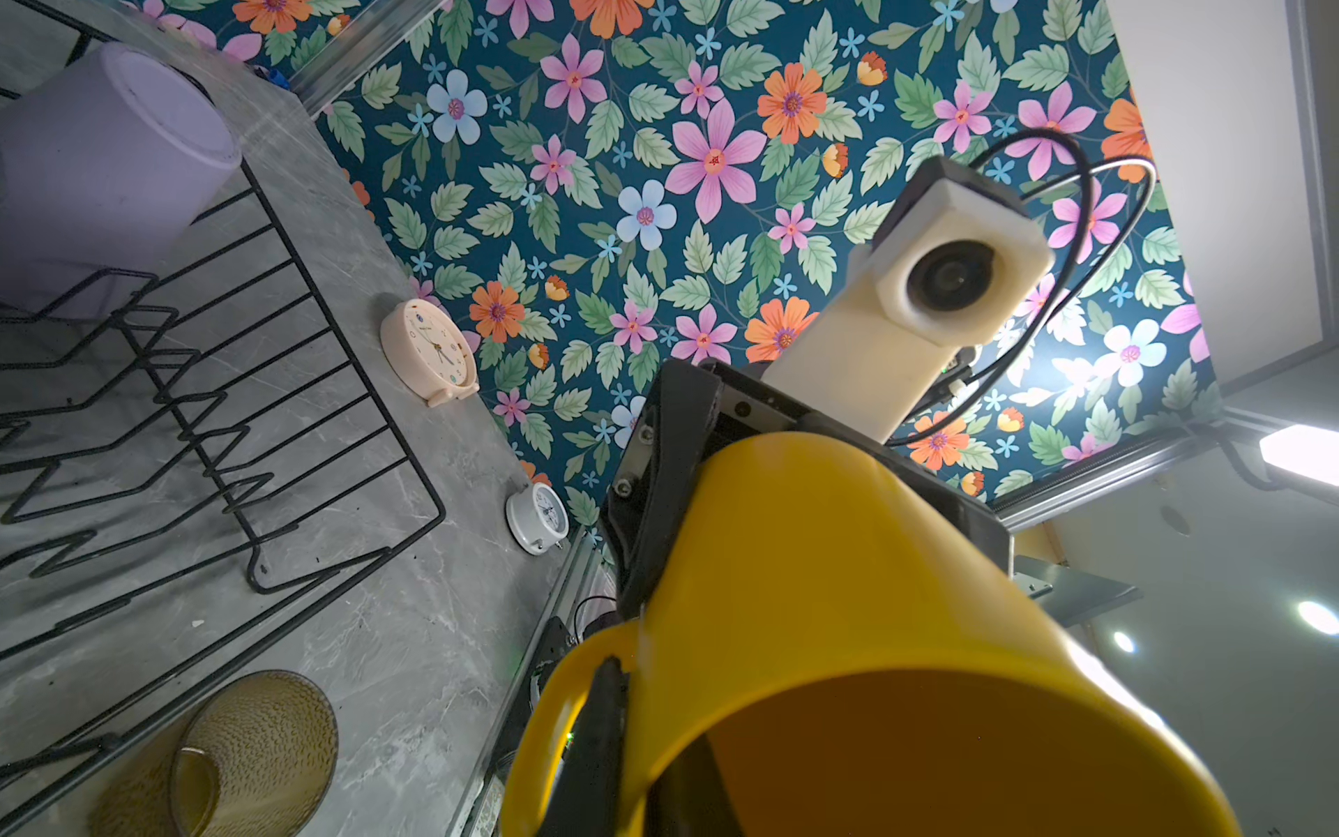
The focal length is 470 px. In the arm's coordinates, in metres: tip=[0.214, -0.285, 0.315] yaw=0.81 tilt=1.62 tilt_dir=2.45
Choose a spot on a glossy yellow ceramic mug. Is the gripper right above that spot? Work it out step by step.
Glossy yellow ceramic mug: pixel (872, 600)
Spot straight below the gripper: (638, 694)
Error right in the image ≈ -0.015 m (as if seen from straight overhead; perspective puts the point's pixel right of the landing spot)
Error up in the image ≈ -0.019 m (as if seen from straight overhead; perspective puts the point's pixel above the landing spot)
Image right, in the arm's axes = (cos(yaw), sin(yaw)) = (cos(0.81), sin(0.81)) = (0.689, 0.724)
Image up, in the arm's axes = (-sin(yaw), cos(yaw)) = (-0.724, 0.689)
Move = error right × image right + error up × image up = -0.015 × (0.689, 0.724) + (-0.019) × (-0.724, 0.689) = (0.003, -0.024) m
Goal = tip + move = (0.214, -0.285) + (0.003, -0.024) = (0.217, -0.309) m
Length of the move = √(0.003² + (-0.024)²) = 0.024 m
Lined up (within 0.02 m)? 0.024 ≥ 0.02, so no
